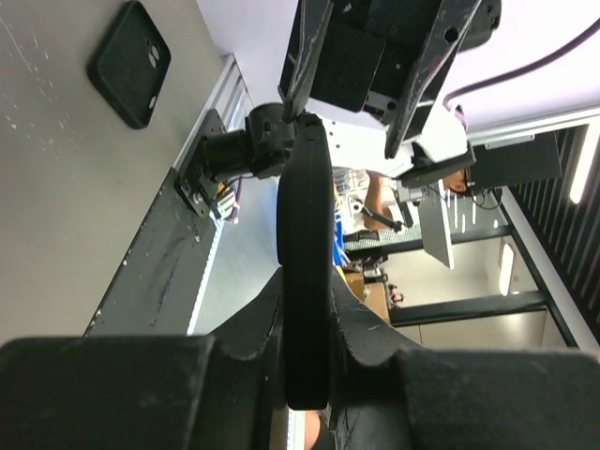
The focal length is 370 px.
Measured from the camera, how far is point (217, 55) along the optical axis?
64.7cm

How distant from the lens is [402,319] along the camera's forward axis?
15.381ft

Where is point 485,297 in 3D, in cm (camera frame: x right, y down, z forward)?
(229.9, 91.8, 463.9)

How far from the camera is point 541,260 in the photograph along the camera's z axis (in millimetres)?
4507

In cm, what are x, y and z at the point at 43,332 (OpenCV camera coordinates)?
(-17.8, 7.3, 24.6)

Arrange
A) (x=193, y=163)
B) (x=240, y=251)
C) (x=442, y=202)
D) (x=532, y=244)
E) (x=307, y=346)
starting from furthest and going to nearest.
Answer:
(x=532, y=244), (x=442, y=202), (x=240, y=251), (x=193, y=163), (x=307, y=346)

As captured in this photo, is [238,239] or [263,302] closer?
[263,302]

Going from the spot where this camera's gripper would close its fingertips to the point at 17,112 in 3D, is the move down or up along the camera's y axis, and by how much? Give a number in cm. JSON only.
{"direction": "up", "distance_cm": 9.9}

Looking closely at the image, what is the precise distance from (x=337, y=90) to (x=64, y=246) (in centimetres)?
23.3

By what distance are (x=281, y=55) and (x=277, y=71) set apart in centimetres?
3.7

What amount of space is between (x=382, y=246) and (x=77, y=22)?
5.35 m

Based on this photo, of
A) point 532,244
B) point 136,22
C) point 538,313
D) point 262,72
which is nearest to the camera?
point 136,22

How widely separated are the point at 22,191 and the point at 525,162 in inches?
42.58

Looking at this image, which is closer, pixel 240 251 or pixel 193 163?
pixel 193 163

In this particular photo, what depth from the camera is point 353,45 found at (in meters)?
0.24

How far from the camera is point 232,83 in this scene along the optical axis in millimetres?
703

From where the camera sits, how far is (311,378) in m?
0.09

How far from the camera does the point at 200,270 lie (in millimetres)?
454

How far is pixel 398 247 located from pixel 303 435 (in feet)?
16.06

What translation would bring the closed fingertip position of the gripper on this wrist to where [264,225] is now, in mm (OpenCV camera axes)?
(-81, -19, 587)

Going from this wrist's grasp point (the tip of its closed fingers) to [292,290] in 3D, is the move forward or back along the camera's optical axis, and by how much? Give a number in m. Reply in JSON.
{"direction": "back", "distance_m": 0.056}

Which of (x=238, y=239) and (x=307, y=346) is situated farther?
(x=238, y=239)

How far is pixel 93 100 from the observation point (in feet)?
1.08

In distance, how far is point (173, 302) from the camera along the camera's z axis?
390 mm

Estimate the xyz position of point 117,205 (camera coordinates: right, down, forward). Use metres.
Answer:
(-0.174, -0.018, 0.338)

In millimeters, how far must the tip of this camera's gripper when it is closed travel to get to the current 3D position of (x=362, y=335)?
72

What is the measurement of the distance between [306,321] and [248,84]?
77.1 cm
